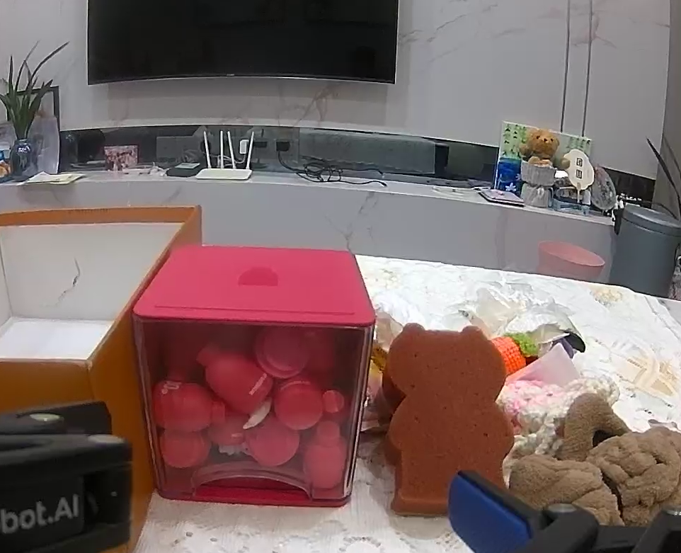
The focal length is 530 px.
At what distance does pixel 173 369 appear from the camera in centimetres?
26.5

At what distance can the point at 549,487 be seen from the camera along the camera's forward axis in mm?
258

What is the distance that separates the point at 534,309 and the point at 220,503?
32.9cm

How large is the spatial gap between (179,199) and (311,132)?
570 millimetres

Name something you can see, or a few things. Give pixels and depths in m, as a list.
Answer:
- red bin (253, 380): 0.266 m
- bear sponge (451, 408): 0.314 m
- brown knot (621, 472): 0.259 m

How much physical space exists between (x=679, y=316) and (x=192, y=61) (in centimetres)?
179.1

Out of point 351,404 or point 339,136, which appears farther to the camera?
point 339,136

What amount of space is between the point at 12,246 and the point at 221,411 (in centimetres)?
32.6

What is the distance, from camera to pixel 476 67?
74.92 inches

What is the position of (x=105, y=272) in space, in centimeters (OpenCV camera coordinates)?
(-21.9, -0.8, 46.6)

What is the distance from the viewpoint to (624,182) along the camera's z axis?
2012 mm

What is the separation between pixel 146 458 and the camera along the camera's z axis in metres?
0.273

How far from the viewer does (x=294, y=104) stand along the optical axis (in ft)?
6.523

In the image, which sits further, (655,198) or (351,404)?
(655,198)

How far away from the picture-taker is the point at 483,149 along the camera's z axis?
2.027m

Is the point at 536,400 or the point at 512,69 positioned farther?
the point at 512,69

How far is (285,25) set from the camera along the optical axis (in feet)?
5.867

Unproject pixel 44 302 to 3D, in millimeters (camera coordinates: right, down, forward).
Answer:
(-290, 19, 469)
